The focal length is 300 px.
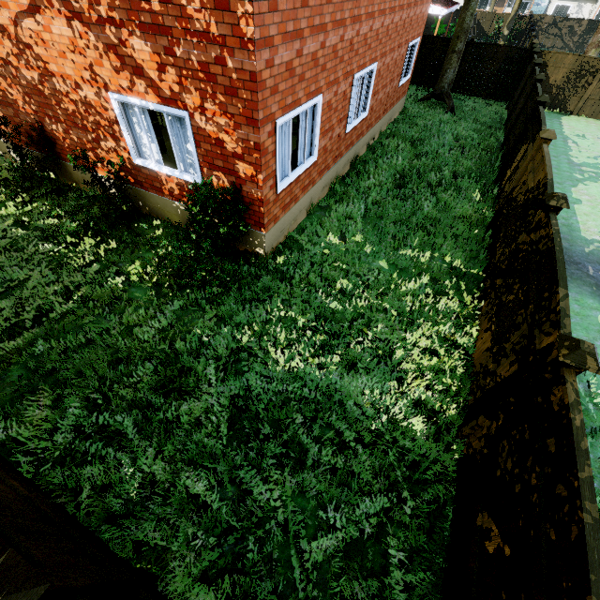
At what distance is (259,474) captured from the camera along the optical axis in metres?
4.18

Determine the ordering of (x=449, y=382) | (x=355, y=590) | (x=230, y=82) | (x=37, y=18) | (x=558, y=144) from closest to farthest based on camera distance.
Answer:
(x=355, y=590) < (x=230, y=82) < (x=449, y=382) < (x=37, y=18) < (x=558, y=144)

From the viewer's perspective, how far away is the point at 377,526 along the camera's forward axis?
3828 millimetres

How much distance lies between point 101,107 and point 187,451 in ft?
23.1

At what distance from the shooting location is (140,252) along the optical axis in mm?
7094

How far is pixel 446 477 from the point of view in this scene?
423cm

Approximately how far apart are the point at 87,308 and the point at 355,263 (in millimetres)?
5790

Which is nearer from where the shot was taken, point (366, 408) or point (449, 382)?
point (366, 408)

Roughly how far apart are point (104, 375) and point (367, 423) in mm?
4390

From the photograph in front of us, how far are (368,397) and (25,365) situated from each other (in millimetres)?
5803

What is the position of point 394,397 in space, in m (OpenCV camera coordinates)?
(1.51, 1.55, 4.80)

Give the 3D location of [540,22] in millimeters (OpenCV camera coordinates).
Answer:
(23233, -26765, 28984)

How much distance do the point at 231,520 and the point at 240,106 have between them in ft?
19.8

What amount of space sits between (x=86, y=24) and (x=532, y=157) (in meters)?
9.33

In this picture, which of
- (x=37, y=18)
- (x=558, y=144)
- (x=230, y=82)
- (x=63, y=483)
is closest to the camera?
(x=63, y=483)

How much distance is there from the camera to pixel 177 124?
591 centimetres

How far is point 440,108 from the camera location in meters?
14.9

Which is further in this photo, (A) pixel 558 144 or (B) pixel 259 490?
(A) pixel 558 144

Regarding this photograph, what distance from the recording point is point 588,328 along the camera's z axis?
20.5ft

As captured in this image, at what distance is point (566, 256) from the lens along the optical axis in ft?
25.7

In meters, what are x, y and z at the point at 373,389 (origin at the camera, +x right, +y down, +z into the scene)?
(1.20, 1.46, 4.90)

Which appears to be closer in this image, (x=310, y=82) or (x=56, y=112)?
(x=310, y=82)

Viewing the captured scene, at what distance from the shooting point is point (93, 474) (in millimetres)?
4090
